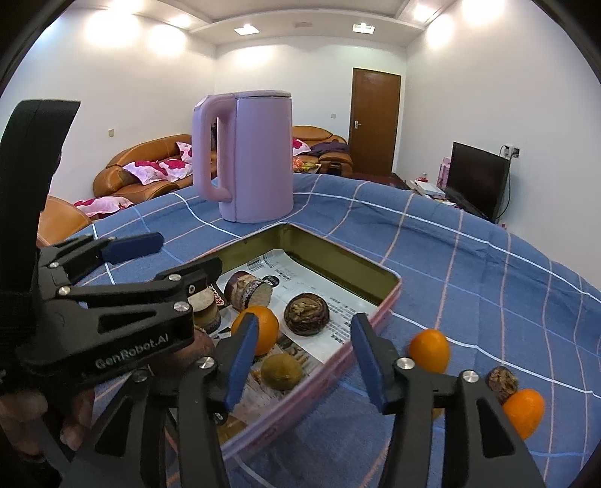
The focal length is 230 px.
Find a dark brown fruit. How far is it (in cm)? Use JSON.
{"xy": [307, 312], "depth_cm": 17.9}
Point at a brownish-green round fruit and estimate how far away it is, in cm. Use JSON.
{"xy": [280, 370], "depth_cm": 13.6}
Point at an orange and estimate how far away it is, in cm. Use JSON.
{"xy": [268, 321], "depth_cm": 16.2}
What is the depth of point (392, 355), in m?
0.080
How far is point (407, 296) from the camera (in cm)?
22.9
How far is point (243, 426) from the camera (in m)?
0.117
